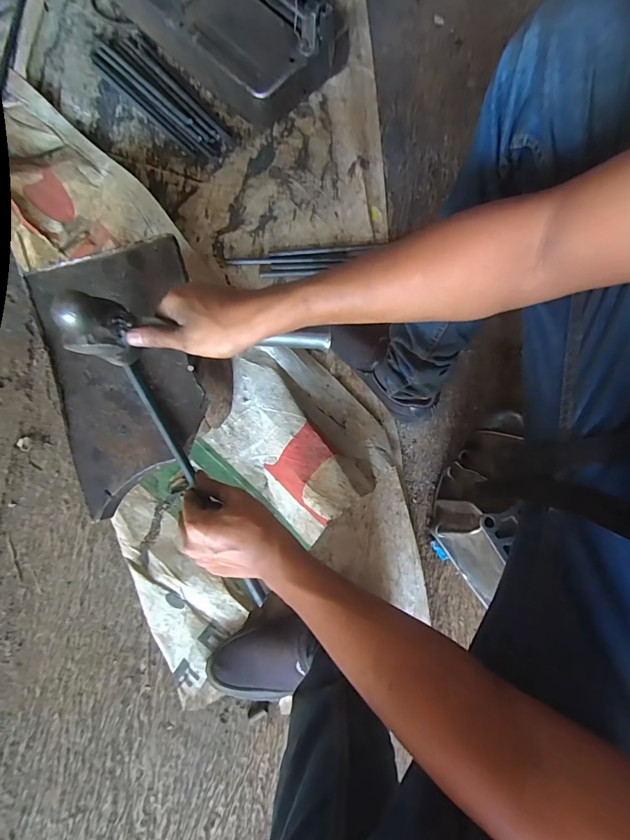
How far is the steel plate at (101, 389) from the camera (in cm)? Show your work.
Edges: (40, 270), (106, 519)
True size ≈ 30.0 cm
Size in the image = √((106 − 40)² + (519 − 270)²) = 258 px
Focal length ≈ 410 px
Depth = focal length × true size ÷ size in the image = 410 × 30.0 ÷ 258 = 47.7 cm
